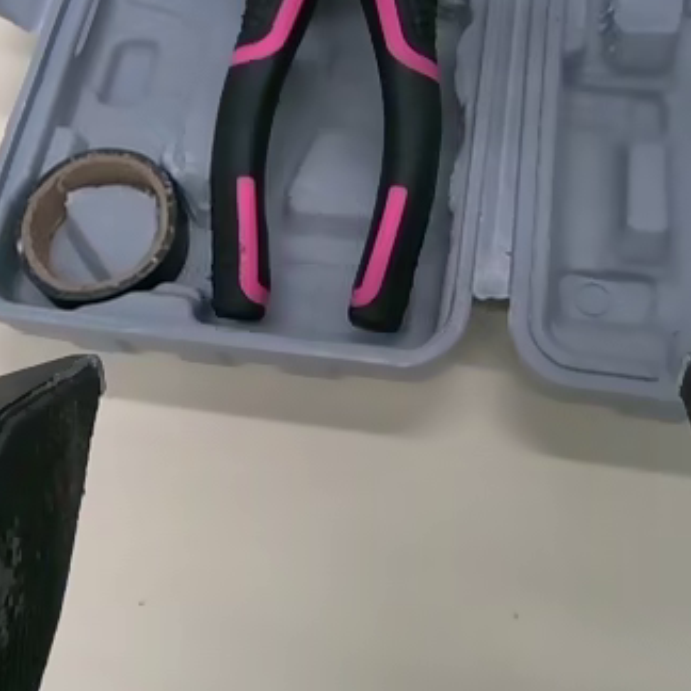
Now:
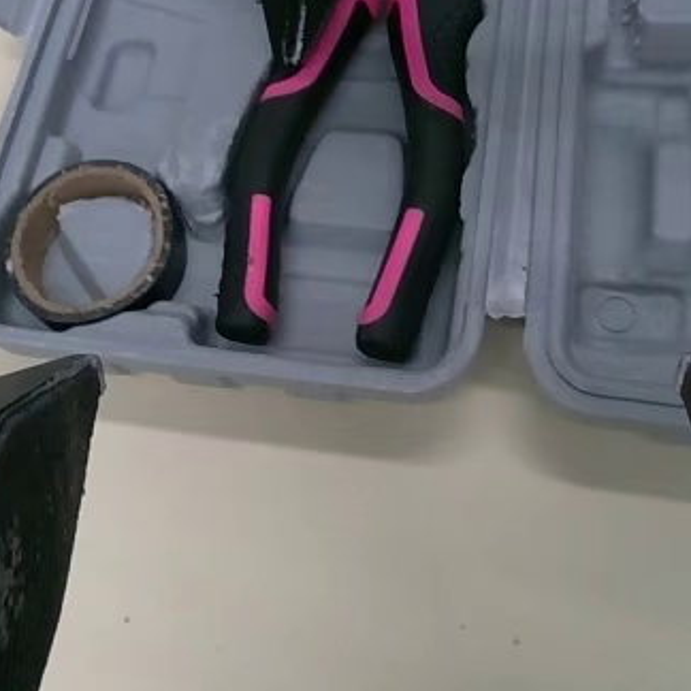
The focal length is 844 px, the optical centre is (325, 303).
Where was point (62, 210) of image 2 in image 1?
[70, 196]
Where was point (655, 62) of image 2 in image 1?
[629, 69]
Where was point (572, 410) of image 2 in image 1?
[552, 383]
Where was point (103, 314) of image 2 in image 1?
[110, 293]
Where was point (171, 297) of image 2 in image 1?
[175, 278]
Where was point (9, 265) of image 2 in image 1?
[20, 245]
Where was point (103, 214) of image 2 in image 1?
[109, 200]
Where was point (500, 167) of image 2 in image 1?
[485, 161]
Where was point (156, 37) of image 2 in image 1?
[160, 36]
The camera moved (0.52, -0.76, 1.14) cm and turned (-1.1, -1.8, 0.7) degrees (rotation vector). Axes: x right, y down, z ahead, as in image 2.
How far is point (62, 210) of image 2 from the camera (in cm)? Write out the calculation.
Match in image 1: (70, 196)
Lens distortion: small
With the camera's turn undone = (70, 196) rotated by (1.1, 1.8, -0.7) degrees = (97, 183)
Parallax in x = 97 − 62 = 35 px
Pixels from centre = 97 − 325 = -228 px
Depth = (focal length × move right − pixels from centre × move ahead) / parallax = (844 × 0.52 − (-228) × 1.14) / 35 = (438.88 − (-259.92)) / 35 = 698.8 / 35 = 20.0 cm
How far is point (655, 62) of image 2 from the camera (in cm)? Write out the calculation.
Match in image 1: (629, 69)
Lens distortion: small
With the camera's turn undone = (629, 69) rotated by (1.1, 1.8, -0.7) degrees = (658, 45)
Parallax in y = 45 − 62 = -17 px
Pixels from centre = 45 − 303 = -258 px
Depth = (focal length × move down − pixels from centre × move ahead) / parallax = (844 × (-0.76) − (-258) × 1.14) / (-17) = (-641.44 − (-294.12)) / (-17) = -347.32 / (-17) = 20.4 cm
